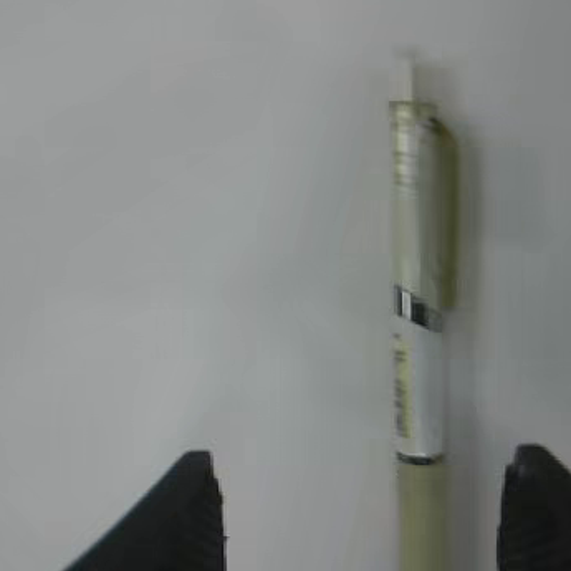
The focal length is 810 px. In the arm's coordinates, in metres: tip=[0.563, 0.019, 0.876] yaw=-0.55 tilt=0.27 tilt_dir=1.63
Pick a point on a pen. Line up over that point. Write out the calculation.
Pen: at (422, 143)
Where the gripper would land: (401, 340)
Offset right in the image ≈ 0.005 m
Offset up in the image ≈ 0.046 m
Image right, in the arm's axes = (cos(yaw), sin(yaw)) = (cos(-0.55), sin(-0.55)) = (0.853, -0.523)
Image up, in the arm's axes = (-sin(yaw), cos(yaw)) = (0.523, 0.853)
Move = offset right × image right + offset up × image up = 0.005 × (0.853, -0.523) + 0.046 × (0.523, 0.853) = (0.028, 0.037) m
Goal = tip + move = (0.563, 0.019) + (0.028, 0.037) = (0.591, 0.056) m
Length of the move = √(0.028² + 0.037²) = 0.046 m
Lined up to begin with (within 0.02 m)? 0.046 ≥ 0.02, so no
